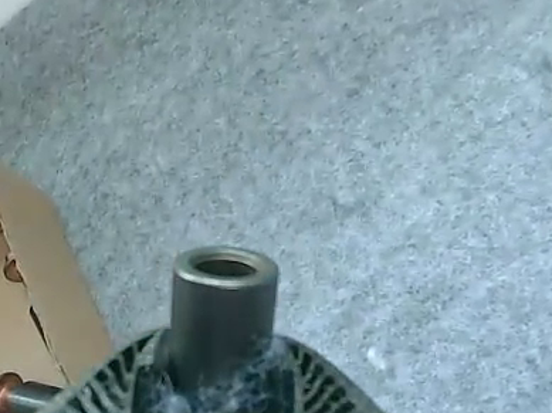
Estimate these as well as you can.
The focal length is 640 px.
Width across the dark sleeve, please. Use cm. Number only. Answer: 1.8
